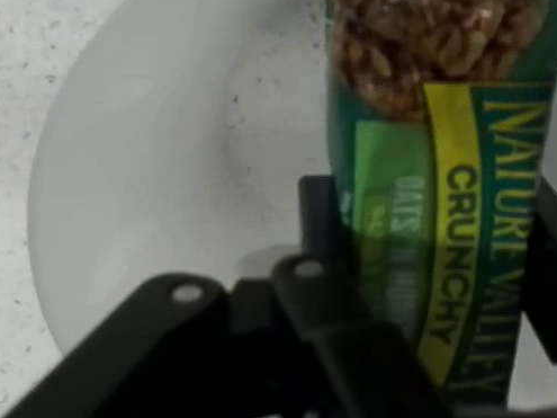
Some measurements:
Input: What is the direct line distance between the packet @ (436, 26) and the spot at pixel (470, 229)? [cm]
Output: 3.5 cm
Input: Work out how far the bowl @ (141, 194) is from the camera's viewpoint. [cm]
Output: 23.5 cm
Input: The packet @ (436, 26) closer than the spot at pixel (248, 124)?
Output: yes
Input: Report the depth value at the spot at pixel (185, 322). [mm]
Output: 115 mm
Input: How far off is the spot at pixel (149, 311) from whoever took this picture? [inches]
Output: 4.6 in
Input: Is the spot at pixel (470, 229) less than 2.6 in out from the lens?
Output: no
